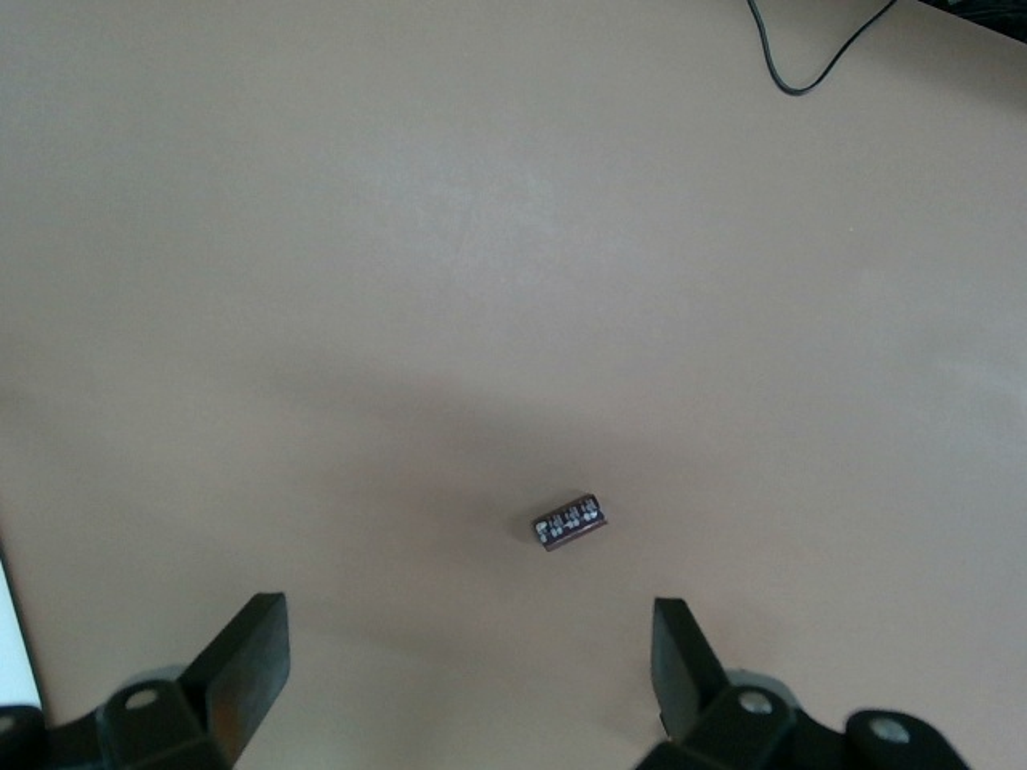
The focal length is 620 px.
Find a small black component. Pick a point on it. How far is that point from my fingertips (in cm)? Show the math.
Where the fingertips would meet: pixel (476, 613), depth ≈ 16.4 cm
Small black component: pixel (570, 520), depth ≈ 56.1 cm
Ahead = object depth - fingertip depth = 56.1 - 16.4 = 39.7 cm
Right of the fingertips ≈ 5.9 cm
Down from the fingertips ≈ 6.0 cm
Total distance = √(ahead² + right² + down²) = √(39.7² + 5.9² + 6.0²) = 40.6 cm
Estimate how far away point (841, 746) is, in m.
0.100
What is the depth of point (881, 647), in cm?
61.7
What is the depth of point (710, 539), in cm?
59.2
